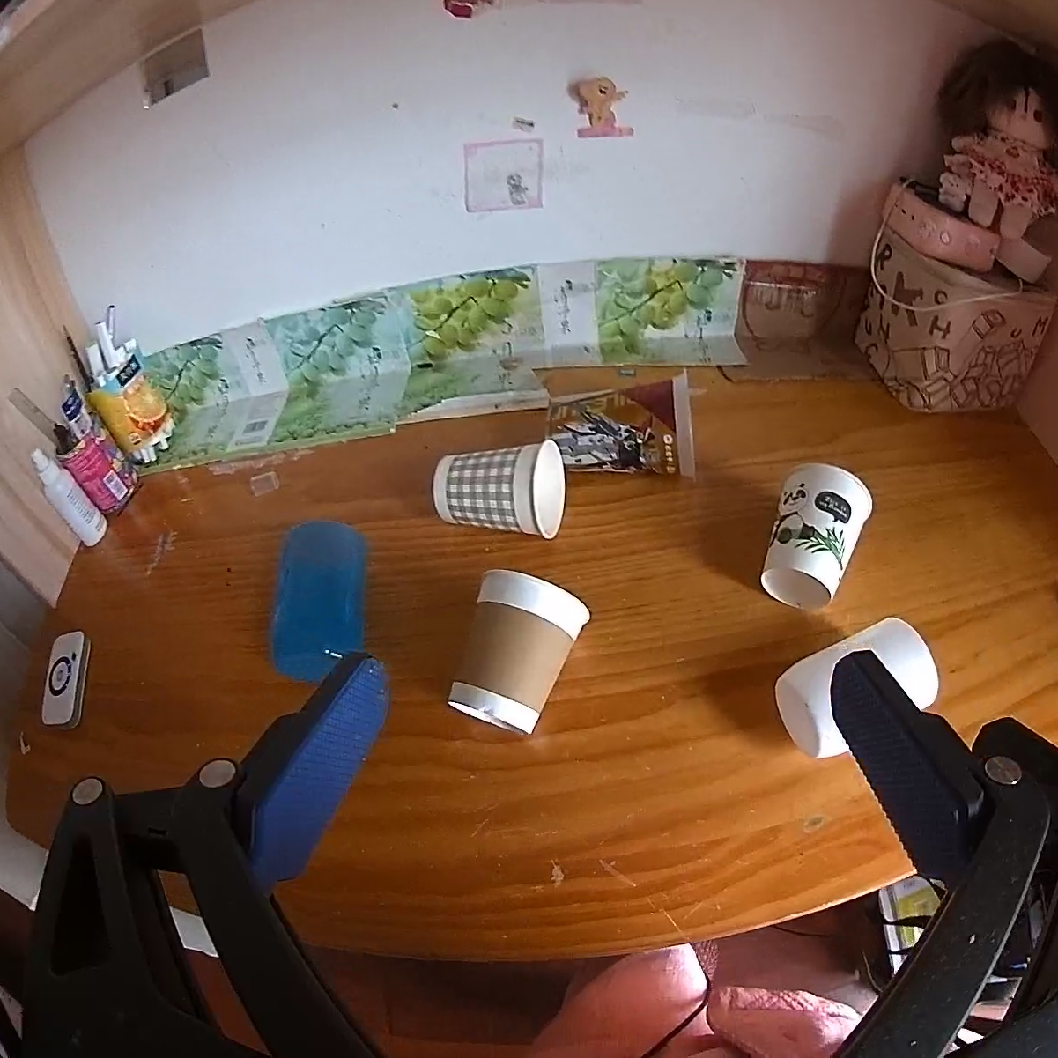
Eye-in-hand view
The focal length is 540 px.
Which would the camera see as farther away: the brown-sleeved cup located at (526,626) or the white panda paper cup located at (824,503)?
the white panda paper cup

